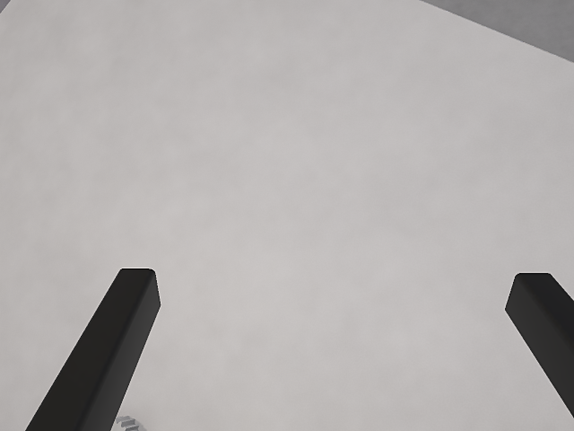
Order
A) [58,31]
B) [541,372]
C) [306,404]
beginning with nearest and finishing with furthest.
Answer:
[541,372] < [306,404] < [58,31]

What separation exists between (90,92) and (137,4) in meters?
0.100

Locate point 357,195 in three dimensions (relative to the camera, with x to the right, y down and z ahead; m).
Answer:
(0.048, -0.014, 0.300)

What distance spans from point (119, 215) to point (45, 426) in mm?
324

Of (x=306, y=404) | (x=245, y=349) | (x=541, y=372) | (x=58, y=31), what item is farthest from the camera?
(x=58, y=31)

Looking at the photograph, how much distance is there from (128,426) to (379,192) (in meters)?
0.234

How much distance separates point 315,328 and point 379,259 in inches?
2.42

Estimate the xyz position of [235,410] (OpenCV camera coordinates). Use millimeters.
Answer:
(-34, 128, 287)

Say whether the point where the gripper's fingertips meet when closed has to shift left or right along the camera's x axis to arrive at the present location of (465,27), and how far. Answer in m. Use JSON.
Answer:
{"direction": "right", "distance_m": 0.114}

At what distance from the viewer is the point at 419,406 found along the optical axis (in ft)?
0.825

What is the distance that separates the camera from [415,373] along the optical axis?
0.257 metres

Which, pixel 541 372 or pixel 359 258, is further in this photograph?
pixel 359 258

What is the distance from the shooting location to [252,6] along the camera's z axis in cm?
38.1

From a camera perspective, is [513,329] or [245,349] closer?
[513,329]

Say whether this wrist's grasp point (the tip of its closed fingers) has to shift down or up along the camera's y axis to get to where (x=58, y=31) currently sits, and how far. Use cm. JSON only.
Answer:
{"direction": "up", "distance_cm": 21.2}

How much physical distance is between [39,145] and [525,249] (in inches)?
16.81

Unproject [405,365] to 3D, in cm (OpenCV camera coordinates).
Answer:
(7.1, 8.9, 26.0)

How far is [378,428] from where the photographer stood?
25.5 cm

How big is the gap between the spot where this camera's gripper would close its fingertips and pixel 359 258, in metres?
0.191

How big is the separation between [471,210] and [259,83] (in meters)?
0.191

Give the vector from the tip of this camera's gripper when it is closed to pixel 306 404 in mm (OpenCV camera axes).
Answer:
(1, 101, 173)

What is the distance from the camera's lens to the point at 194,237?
33.6 cm

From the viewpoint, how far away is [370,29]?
0.333m

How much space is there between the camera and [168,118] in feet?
1.242

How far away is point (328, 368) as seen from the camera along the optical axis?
275 millimetres

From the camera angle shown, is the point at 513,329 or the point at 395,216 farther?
the point at 395,216

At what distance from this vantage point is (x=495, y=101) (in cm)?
28.5
